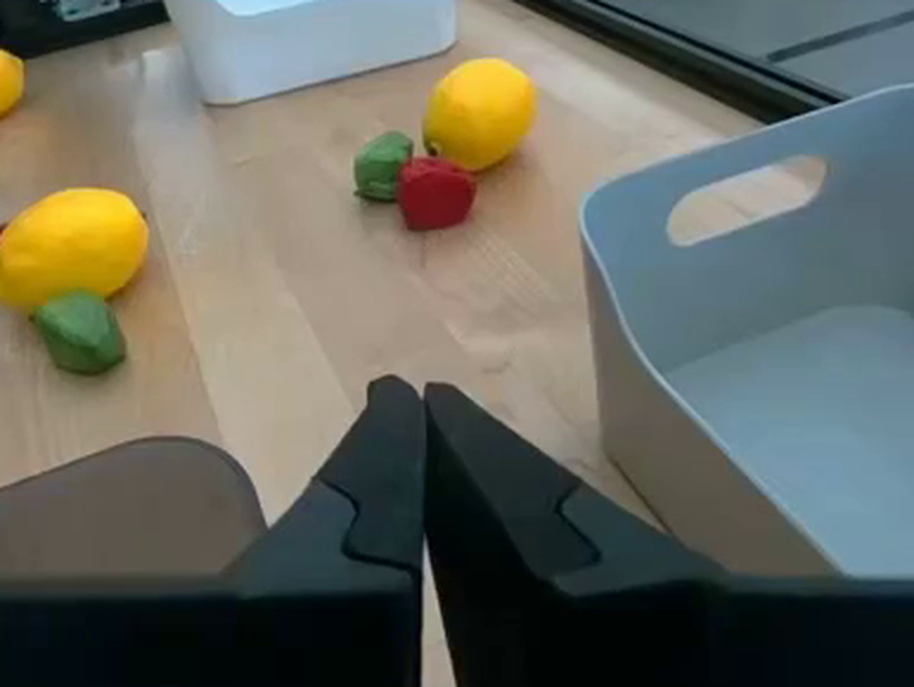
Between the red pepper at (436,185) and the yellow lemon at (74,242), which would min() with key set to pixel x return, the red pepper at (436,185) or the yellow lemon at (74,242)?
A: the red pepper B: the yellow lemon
B
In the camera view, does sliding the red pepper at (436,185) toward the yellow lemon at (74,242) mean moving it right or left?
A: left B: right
A
